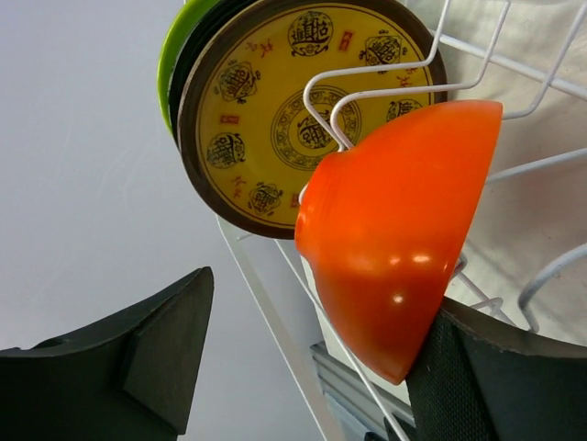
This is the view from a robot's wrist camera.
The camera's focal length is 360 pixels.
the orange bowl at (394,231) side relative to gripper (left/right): right
